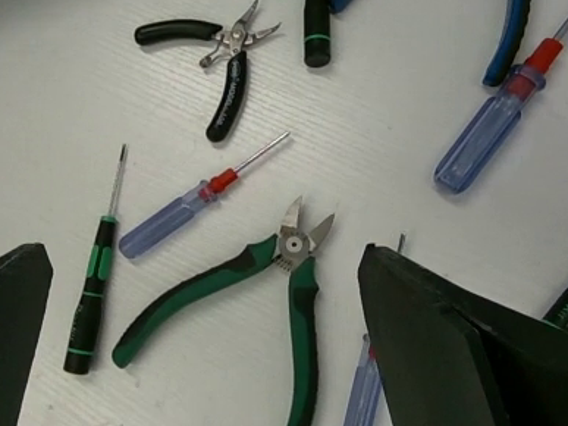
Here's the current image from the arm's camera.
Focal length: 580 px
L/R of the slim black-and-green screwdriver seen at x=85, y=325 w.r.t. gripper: left
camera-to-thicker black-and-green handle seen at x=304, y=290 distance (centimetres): 32.3
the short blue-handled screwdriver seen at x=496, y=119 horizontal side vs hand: right
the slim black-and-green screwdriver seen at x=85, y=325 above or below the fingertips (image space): below
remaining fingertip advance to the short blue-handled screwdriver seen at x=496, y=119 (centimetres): 15.0
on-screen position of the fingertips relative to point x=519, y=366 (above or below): above
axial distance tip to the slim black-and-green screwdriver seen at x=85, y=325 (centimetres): 8.0
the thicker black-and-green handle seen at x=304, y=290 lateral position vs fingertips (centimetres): right: 5.7
